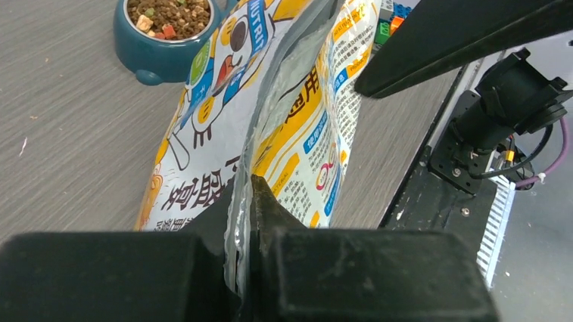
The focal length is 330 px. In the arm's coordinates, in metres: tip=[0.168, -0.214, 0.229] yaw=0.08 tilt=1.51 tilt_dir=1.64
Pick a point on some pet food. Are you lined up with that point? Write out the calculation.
Pet food: at (167, 6)
Spot straight below the gripper: (213, 289)
Gap right in the image ≈ -0.089 m
Gap up in the image ≈ 0.328 m
Image right, in the arm's axes = (cos(yaw), sin(yaw)) = (cos(0.08), sin(0.08)) = (0.997, 0.080)
Image up, in the arm's axes = (-sin(yaw), cos(yaw)) = (-0.080, 0.997)
Move = gap right × image right + gap up × image up = -0.089 × (0.997, 0.080) + 0.328 × (-0.080, 0.997) = (-0.115, 0.320) m
New position = tip + move = (0.168, -0.214) + (-0.115, 0.320) = (0.053, 0.106) m
Distance to move = √((-0.115)² + 0.320²) = 0.340 m
Lined up (within 0.02 m)? 0.340 ≥ 0.02, so no
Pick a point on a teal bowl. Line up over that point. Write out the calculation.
Teal bowl: at (158, 57)
Spot straight below the gripper: (213, 289)
Gap right in the image ≈ -0.093 m
Gap up in the image ≈ 0.266 m
Image right, in the arm's axes = (cos(yaw), sin(yaw)) = (cos(0.08), sin(0.08)) = (0.997, 0.080)
Image up, in the arm's axes = (-sin(yaw), cos(yaw)) = (-0.080, 0.997)
Move = gap right × image right + gap up × image up = -0.093 × (0.997, 0.080) + 0.266 × (-0.080, 0.997) = (-0.114, 0.258) m
New position = tip + move = (0.168, -0.214) + (-0.114, 0.258) = (0.054, 0.044) m
Distance to move = √((-0.114)² + 0.258²) = 0.282 m
Lined up before moving (within 0.02 m)? 0.282 ≥ 0.02, so no
